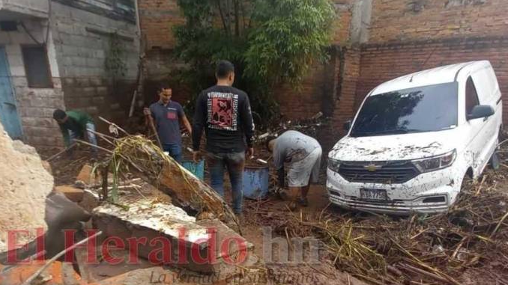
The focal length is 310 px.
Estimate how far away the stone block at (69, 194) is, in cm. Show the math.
Opposite edges: (55, 187), (83, 197)
True span ~ 26.4 cm
Span in pixels = sqrt((83 - 55)**2 + (197 - 187)**2) = 30 px
Depth = focal length * true span / span in pixels = 310 * 26.4 / 30 = 272.8 cm
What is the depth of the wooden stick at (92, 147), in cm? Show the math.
Opposite edges: (73, 143), (112, 152)
True span ~ 32.2 cm
Span in pixels = sqrt((112 - 73)**2 + (152 - 143)**2) = 40 px
Depth = focal length * true span / span in pixels = 310 * 32.2 / 40 = 249.6 cm
